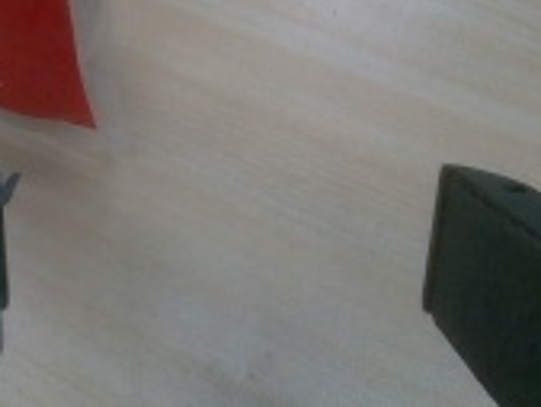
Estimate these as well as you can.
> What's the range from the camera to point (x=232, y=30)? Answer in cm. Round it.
20 centimetres
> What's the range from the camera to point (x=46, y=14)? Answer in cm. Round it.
13 centimetres
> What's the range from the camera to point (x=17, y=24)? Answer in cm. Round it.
13 centimetres
